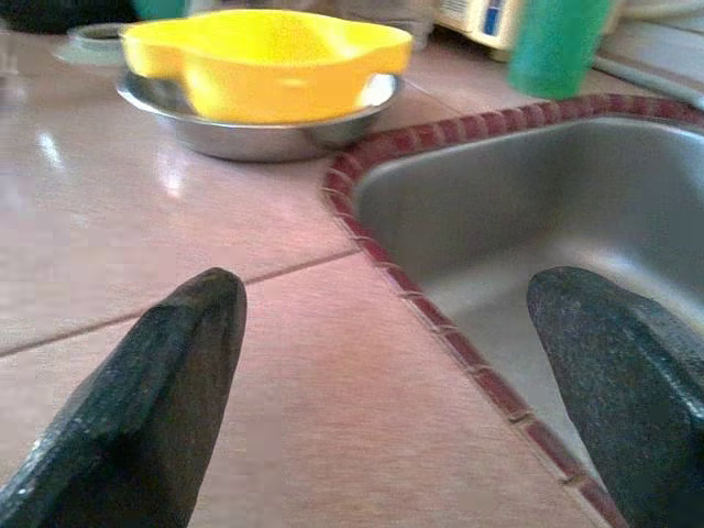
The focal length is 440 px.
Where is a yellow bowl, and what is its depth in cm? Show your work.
Pixel: (321, 81)
Opposite edges: (129, 66), (405, 66)
Apparent size = 405 - 129 = 276 px
True size ~ 14.6 cm
Depth = focal length * true size / apparent size = 440 * 14.6 / 276 = 23.3 cm
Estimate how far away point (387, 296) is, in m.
0.168
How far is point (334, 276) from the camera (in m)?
0.175
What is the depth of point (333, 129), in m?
0.234
